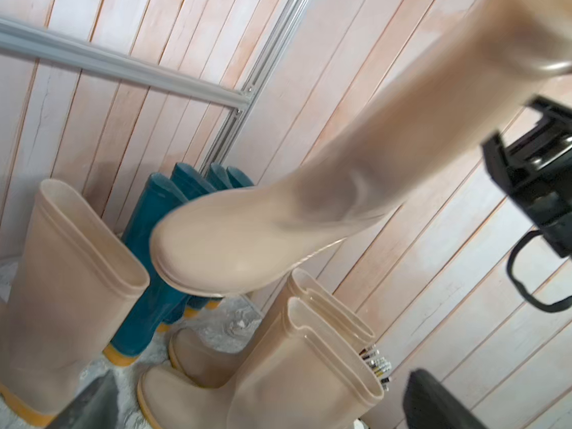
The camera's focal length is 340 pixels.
hand lateral shift for the beige boots at pixel x=67, y=280 (inches; count left as positive)	+7.8
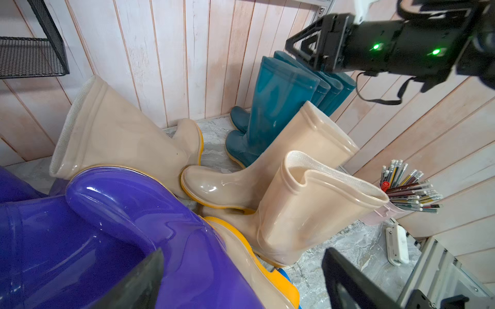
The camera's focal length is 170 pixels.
hand lateral shift for the purple boot at pixel x=112, y=203 (inches; positive means left)	+6.3
